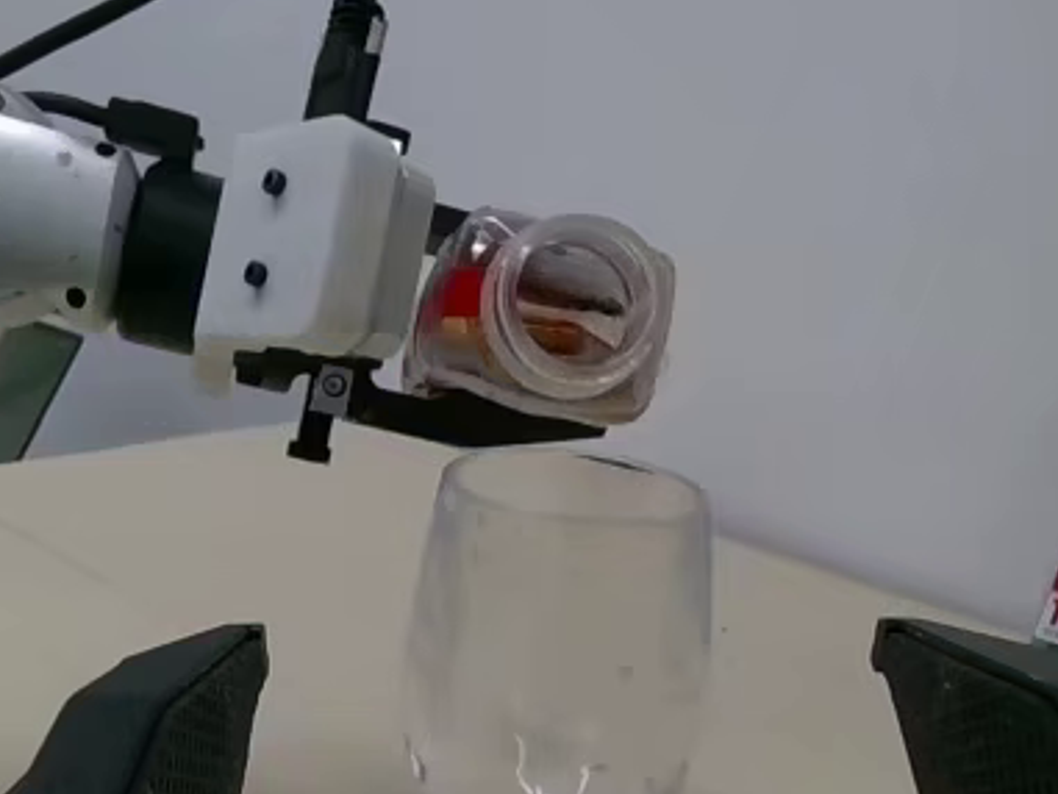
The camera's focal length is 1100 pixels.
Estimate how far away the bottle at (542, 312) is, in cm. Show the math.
True size ≈ 4.2 cm
Edges: (524, 408), (560, 217)
Apparent size = √((560 − 524)² + (408 − 217)²) = 194 px
Distance from the camera = focal length × true size / apparent size = 1100 × 4.2 / 194 = 23.8 cm
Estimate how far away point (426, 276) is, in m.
0.249
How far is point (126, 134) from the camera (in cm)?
26.5
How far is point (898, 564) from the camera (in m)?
0.682
